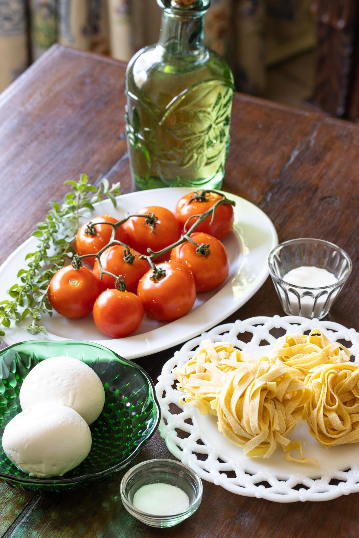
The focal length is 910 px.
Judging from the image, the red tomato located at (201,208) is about 5 cm long.
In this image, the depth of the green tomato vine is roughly 71 cm.
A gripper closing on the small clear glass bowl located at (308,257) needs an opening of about 6 cm.
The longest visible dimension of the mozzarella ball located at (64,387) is 5 cm.
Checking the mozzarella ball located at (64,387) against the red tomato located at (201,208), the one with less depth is the mozzarella ball.
